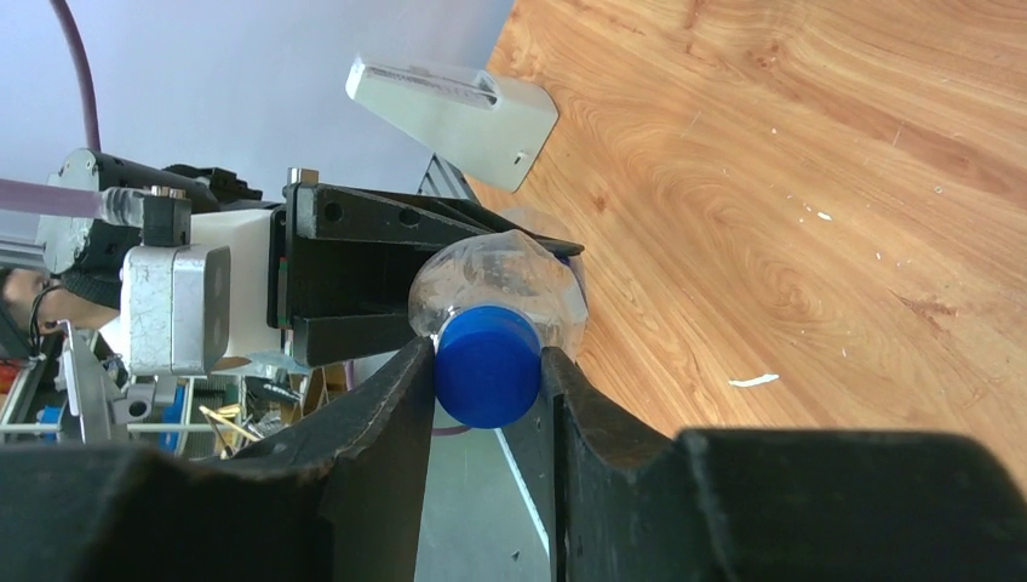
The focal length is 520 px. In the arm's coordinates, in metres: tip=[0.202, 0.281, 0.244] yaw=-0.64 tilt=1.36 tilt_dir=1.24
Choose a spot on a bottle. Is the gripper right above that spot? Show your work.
Bottle: pixel (508, 272)
Going straight down, the gripper lands at: (852, 399)
Gap right in the image ≈ -0.016 m
Gap up in the image ≈ 0.033 m
Image right, in the arm's axes = (cos(yaw), sin(yaw)) = (cos(-0.64), sin(-0.64)) = (0.802, -0.597)
Image up, in the arm's axes = (-sin(yaw), cos(yaw)) = (0.597, 0.802)
Move = gap right * image right + gap up * image up = -0.016 * (0.802, -0.597) + 0.033 * (0.597, 0.802) = (0.007, 0.036) m
Target = tip + move = (0.202, 0.281) + (0.007, 0.036) = (0.209, 0.317) m
Distance to move = sqrt(0.007^2 + 0.036^2) = 0.037 m
Lined up (within 0.02 m)? 0.037 >= 0.02, so no
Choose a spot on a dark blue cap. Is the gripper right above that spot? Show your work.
Dark blue cap: pixel (489, 346)
Going straight down, the gripper lands at: (852, 399)
Gap right in the image ≈ 0.014 m (measured in the arm's xy plane; from this camera angle, the point appears left of the landing spot)
Gap up in the image ≈ -0.002 m
Image right, in the arm's axes = (cos(yaw), sin(yaw)) = (cos(-0.64), sin(-0.64)) = (0.802, -0.597)
Image up, in the arm's axes = (-sin(yaw), cos(yaw)) = (0.597, 0.802)
Move = gap right * image right + gap up * image up = 0.014 * (0.802, -0.597) + (-0.002) * (0.597, 0.802) = (0.010, -0.010) m
Target = tip + move = (0.202, 0.281) + (0.010, -0.010) = (0.212, 0.271) m
Distance to move = sqrt(0.010^2 + (-0.010)^2) = 0.014 m
Lined up (within 0.02 m)? 0.014 < 0.02, so yes
